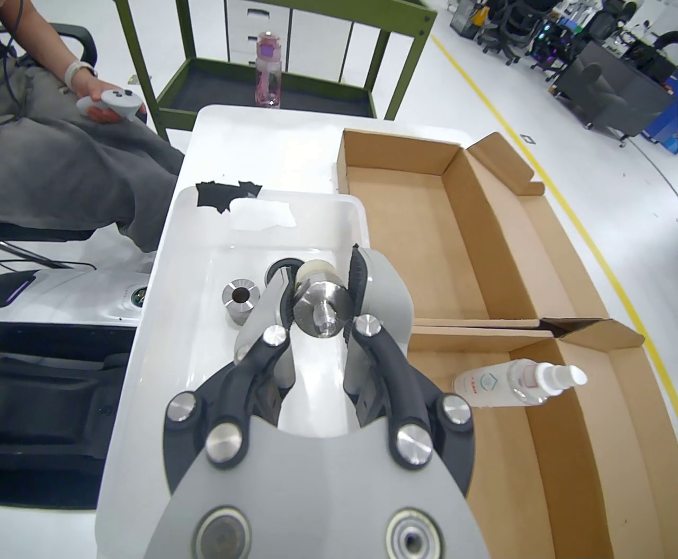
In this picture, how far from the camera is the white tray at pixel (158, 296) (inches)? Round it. 8 inches
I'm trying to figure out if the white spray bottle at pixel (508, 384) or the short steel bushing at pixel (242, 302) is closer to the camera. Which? the white spray bottle
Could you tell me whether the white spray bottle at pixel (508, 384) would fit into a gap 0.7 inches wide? no
